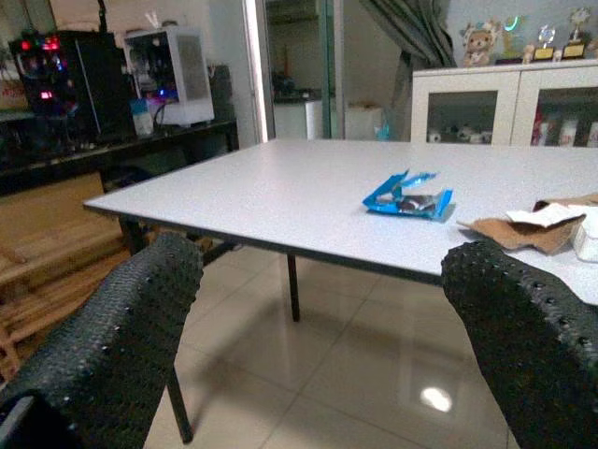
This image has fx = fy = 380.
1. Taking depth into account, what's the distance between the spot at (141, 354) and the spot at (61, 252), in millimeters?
Approximately 1238 mm.
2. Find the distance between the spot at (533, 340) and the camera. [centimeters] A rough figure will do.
Approximately 7 cm.
